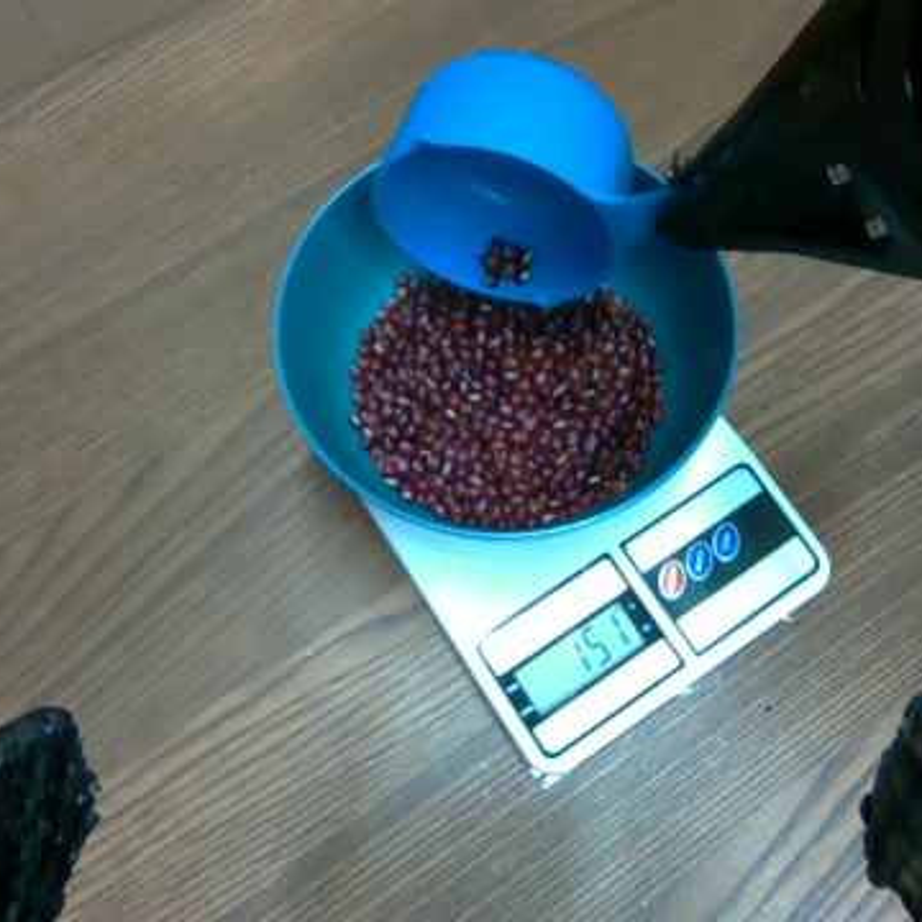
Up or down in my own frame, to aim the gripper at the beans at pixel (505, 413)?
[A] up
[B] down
B
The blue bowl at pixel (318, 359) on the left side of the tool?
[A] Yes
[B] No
A
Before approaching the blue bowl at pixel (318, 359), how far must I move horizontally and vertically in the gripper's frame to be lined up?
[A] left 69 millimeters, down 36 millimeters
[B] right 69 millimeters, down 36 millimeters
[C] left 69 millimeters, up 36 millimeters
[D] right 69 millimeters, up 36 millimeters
A
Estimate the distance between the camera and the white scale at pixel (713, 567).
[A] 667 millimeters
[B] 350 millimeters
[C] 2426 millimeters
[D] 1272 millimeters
B
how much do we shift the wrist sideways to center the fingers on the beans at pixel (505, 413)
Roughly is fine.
Right 4 millimeters.
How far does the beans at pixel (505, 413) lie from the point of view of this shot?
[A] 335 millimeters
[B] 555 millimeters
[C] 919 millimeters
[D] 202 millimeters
A
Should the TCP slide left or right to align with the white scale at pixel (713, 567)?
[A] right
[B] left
A
